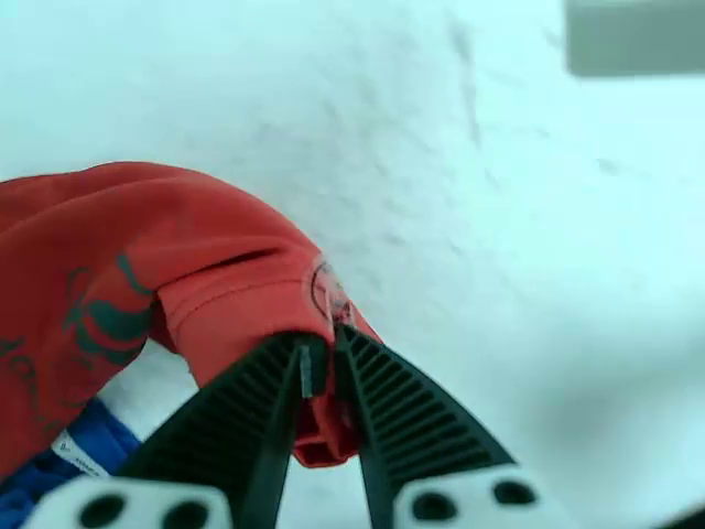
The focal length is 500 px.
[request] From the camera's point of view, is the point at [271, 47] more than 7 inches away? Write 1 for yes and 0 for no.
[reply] 1
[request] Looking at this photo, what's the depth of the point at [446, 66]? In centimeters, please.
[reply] Around 23.7 centimeters.
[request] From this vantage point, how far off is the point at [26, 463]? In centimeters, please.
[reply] Looks like 27.0 centimeters.
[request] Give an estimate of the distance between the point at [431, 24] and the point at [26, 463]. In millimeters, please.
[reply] Approximately 309 millimeters.
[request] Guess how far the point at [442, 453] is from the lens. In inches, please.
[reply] The depth is 3.4 inches.
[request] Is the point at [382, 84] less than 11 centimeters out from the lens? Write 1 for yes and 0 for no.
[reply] 0
